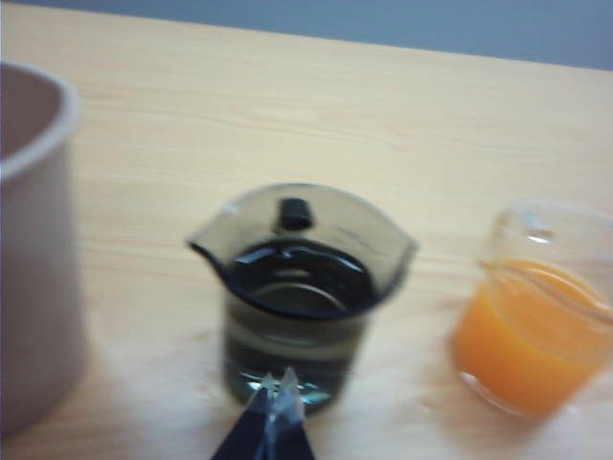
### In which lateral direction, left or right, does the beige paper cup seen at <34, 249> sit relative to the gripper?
My answer: left.

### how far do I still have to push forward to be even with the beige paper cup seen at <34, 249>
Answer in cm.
The beige paper cup seen at <34, 249>: 2.2 cm.

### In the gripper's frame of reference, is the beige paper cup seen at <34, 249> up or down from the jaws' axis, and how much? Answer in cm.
It's 2.6 cm up.

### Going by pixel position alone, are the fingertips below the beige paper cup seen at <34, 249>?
Yes.

